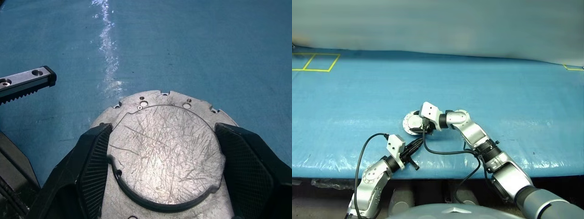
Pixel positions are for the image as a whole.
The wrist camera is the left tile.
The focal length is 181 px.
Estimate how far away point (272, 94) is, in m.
0.176
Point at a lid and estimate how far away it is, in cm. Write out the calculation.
Position in the image: (164, 155)
Edges: (146, 106), (185, 202)
Size in pixels = √((185 - 146)² + (202 - 106)²) = 104 px
Actual size ≈ 5.4 cm
Depth = focal length · actual size / size in pixels = 181 · 5.4 / 104 = 9.4 cm
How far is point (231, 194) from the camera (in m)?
0.081
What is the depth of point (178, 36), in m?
0.222
